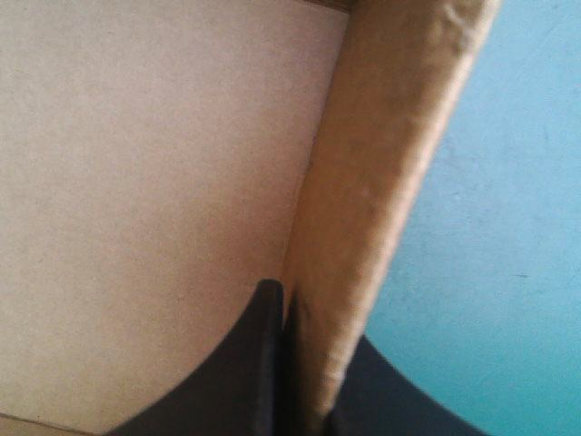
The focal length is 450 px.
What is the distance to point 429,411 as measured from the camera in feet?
0.21

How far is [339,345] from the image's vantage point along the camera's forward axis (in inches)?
2.94

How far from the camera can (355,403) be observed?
2.66 inches

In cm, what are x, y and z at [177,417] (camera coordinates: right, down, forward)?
(-1.5, 3.0, 6.2)

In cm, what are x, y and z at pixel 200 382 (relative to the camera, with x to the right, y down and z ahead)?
(-1.4, 3.0, 7.3)

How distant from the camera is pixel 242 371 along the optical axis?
3.03 inches

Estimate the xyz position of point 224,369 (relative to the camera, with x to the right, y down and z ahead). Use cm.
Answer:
(-1.1, 3.0, 7.8)

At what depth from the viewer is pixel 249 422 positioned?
0.06 meters

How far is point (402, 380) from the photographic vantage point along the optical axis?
0.250 ft

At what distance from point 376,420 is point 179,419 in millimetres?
27

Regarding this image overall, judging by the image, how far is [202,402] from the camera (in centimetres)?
6.7

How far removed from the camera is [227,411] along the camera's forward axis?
64mm

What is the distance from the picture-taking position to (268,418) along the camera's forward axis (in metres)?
0.07
